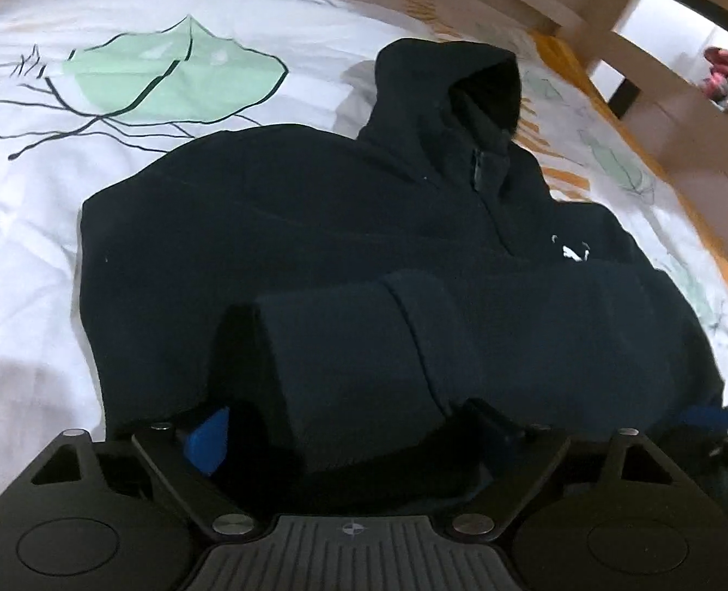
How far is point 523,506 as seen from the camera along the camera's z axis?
2.48 inches

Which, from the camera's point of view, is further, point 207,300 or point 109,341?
point 207,300

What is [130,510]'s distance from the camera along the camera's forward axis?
55 mm

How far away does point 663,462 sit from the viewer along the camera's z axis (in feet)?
0.23

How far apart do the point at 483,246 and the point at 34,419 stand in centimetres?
24.8

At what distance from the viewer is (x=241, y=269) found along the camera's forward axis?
0.16 metres

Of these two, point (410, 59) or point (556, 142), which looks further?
point (556, 142)

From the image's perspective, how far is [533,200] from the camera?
1.013 feet

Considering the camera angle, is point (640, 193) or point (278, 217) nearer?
point (278, 217)

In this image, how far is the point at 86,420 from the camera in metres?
0.12

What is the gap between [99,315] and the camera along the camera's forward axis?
0.13m

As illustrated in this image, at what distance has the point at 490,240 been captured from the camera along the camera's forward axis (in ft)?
0.82

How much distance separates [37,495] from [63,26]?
1.612 ft

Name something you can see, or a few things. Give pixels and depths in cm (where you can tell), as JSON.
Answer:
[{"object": "zip", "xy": [478, 171], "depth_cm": 28.8}, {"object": "dark hoodie", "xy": [275, 232], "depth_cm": 18.0}, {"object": "bed", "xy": [2, 232]}]

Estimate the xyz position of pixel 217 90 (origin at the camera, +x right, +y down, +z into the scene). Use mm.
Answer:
(-114, -164, 277)

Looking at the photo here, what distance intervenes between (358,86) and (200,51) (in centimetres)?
16.1

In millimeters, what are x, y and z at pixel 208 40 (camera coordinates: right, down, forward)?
(-159, -271, 343)

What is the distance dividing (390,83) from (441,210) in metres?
0.12
